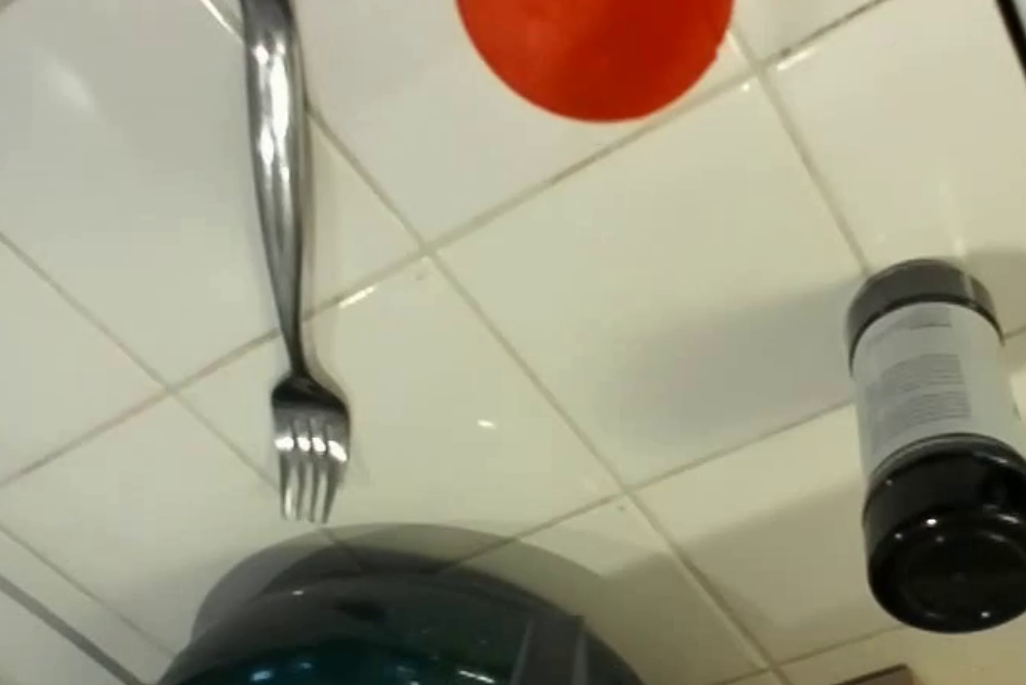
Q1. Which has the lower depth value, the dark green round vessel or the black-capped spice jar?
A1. Of the dark green round vessel and the black-capped spice jar, the shallower in depth is the black-capped spice jar.

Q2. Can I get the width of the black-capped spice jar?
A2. Side to side, the width of the black-capped spice jar is about 0.039 m.

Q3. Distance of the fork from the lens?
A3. The z-distance from the camera to the fork is 0.376 m.

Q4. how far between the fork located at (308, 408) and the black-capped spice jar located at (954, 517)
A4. Between the fork located at (308, 408) and the black-capped spice jar located at (954, 517), the distance is 0.223 m.

